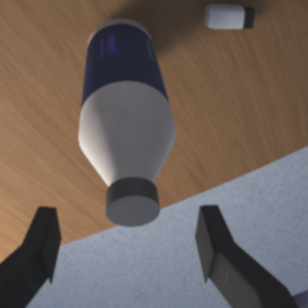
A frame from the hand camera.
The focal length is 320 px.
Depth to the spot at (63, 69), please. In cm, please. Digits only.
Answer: 32.2
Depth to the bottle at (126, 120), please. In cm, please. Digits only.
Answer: 18.8
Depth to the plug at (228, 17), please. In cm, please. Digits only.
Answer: 28.3
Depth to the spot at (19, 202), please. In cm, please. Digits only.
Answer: 47.2
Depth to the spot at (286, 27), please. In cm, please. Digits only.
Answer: 31.3
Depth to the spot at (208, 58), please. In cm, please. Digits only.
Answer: 33.3
